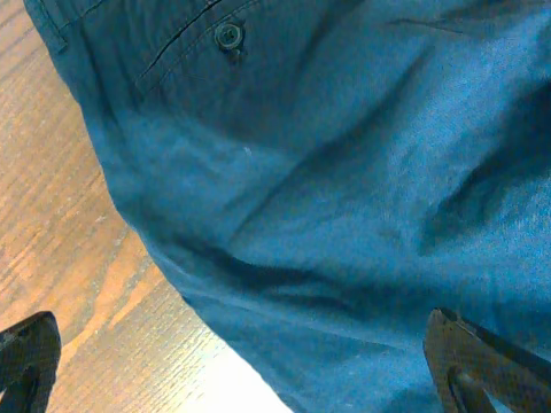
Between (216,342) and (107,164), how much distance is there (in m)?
0.147

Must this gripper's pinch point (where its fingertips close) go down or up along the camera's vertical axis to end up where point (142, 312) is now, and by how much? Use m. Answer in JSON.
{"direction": "down", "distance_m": 0.044}

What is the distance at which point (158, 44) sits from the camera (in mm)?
216

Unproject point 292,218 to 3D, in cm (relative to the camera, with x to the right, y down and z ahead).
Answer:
(0.8, 0.7, 20.5)

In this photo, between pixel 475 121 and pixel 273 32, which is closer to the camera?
pixel 475 121

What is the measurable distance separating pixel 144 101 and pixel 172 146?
3.5cm

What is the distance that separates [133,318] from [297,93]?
0.197 m

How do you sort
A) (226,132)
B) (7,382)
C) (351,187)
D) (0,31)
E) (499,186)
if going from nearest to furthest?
(7,382), (499,186), (351,187), (226,132), (0,31)

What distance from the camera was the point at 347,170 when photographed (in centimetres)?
18.9

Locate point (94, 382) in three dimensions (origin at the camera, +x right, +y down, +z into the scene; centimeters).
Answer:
(-13.6, 13.3, 26.7)

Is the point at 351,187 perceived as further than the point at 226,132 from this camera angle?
No

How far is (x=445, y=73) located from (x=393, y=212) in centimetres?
6.5

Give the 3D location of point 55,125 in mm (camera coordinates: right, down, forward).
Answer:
(-166, -61, 265)

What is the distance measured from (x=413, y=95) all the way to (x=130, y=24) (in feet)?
0.562

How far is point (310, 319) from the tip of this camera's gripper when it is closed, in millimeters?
118

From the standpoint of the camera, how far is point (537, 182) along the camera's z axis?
16.0 centimetres

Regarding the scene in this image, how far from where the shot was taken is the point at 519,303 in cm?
17.9

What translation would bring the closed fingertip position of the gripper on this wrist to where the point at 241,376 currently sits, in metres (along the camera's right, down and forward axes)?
(-0.015, 0.089, 0.173)

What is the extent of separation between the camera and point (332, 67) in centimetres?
18.5

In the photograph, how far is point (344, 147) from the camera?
0.617 feet

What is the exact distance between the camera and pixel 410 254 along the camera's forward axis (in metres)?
0.186

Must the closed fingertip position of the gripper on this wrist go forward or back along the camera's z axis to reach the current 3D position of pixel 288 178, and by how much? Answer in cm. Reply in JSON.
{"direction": "forward", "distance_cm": 10.8}

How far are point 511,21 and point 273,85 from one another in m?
0.105

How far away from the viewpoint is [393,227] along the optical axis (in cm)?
18.6

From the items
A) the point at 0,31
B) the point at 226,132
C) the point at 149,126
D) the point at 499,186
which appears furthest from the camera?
the point at 0,31

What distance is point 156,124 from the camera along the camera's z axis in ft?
0.751

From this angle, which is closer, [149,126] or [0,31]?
[149,126]
